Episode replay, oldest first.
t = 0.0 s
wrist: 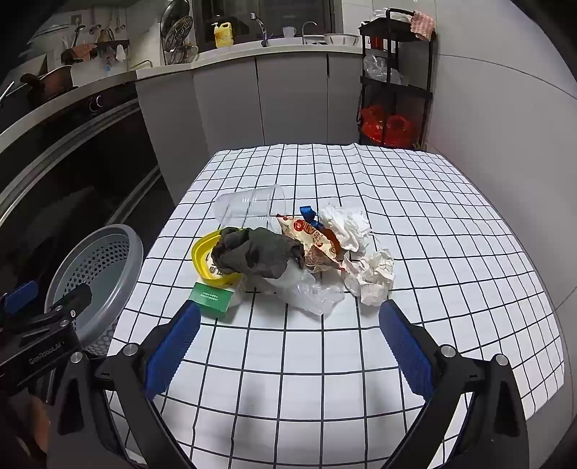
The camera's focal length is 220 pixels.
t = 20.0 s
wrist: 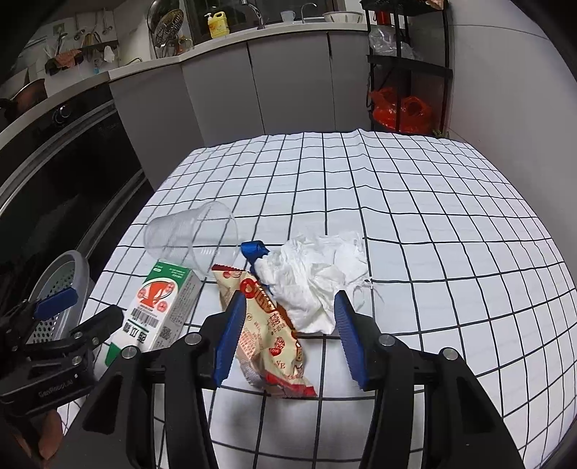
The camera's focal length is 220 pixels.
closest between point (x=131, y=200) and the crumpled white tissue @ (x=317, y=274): The crumpled white tissue @ (x=317, y=274)
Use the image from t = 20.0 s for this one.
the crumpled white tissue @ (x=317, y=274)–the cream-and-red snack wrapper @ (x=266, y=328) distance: 54 mm
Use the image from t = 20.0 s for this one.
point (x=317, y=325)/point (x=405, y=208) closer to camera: Point (x=317, y=325)
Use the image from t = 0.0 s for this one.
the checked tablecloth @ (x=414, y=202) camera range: 361 mm
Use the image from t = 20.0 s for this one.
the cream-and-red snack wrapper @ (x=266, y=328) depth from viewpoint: 153 mm
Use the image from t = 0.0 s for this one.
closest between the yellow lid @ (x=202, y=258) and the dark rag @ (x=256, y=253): The dark rag
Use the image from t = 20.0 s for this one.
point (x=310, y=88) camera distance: 820 mm
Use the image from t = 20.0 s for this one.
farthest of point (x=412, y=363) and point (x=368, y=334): Point (x=368, y=334)
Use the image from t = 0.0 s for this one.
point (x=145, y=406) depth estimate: 40 mm
